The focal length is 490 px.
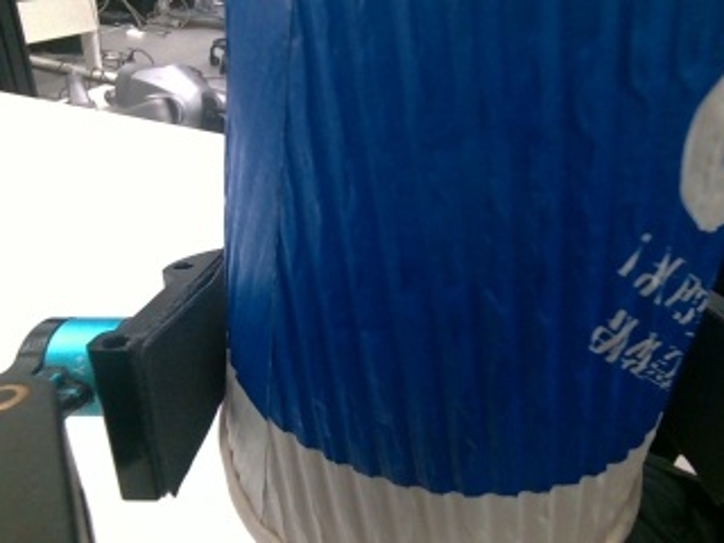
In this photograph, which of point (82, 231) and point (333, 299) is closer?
point (333, 299)

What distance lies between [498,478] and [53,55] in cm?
299.3

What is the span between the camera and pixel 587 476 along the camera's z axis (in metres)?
0.068

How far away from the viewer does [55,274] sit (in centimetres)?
31.1

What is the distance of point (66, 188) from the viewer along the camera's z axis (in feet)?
1.306

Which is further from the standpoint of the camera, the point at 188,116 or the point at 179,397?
the point at 188,116

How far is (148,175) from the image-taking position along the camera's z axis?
0.438 m

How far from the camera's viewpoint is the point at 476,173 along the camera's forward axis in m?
0.053

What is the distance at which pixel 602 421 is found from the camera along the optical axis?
2.55 inches

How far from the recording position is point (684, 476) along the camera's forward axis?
331mm

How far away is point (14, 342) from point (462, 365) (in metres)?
0.282

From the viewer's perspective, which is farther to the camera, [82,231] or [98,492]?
[82,231]

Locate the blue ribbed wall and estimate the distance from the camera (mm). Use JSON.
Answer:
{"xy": [444, 247], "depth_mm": 57}

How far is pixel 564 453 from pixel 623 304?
0.075 feet

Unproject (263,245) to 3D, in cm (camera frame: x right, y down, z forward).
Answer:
(-1.3, -0.3, 6.5)

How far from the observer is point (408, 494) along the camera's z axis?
0.226 ft

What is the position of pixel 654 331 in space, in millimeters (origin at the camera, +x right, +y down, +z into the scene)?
(37, 8, 61)
